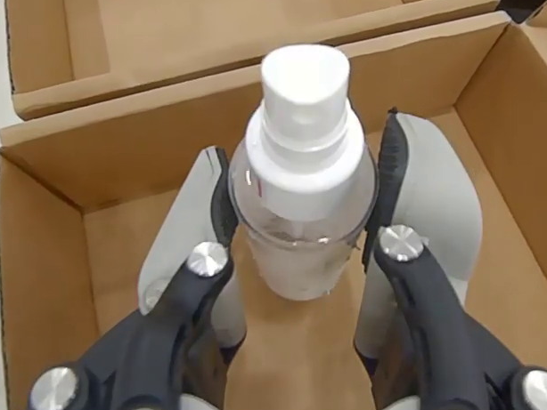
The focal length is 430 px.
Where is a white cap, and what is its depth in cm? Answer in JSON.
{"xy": [303, 136], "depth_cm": 8.6}
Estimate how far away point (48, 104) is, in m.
0.153
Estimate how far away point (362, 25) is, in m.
0.176
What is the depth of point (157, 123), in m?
0.162
